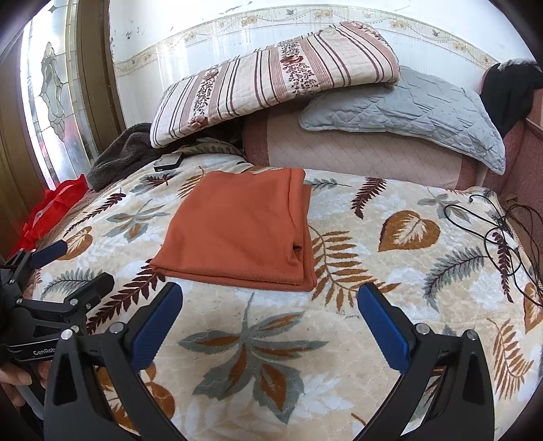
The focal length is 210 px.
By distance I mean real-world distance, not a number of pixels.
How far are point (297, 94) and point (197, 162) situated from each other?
0.356m

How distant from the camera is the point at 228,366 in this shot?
19.2 centimetres

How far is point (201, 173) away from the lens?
551 mm

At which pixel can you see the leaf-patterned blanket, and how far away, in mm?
(408, 271), 269 mm

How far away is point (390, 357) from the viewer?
0.213ft

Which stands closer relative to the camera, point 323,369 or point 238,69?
point 323,369

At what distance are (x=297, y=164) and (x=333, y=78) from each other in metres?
0.286

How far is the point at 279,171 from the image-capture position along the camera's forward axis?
0.427 meters

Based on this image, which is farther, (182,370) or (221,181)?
(221,181)

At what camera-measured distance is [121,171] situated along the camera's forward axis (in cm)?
58.7

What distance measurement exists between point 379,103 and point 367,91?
0.133 feet

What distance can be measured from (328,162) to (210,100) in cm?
36.6

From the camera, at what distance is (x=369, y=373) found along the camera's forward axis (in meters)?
0.168

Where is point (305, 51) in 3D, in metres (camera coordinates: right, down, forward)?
(0.089, -0.420, 0.378)

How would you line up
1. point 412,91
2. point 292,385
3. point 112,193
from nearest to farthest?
point 292,385
point 412,91
point 112,193

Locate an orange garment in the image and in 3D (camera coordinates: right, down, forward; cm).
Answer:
(244, 231), at (-3.9, 1.3, 32.3)

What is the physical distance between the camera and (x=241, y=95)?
1.378ft

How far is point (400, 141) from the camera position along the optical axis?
1.518 feet

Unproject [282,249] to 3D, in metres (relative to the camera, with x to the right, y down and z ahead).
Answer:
(0.019, 0.037, 0.289)
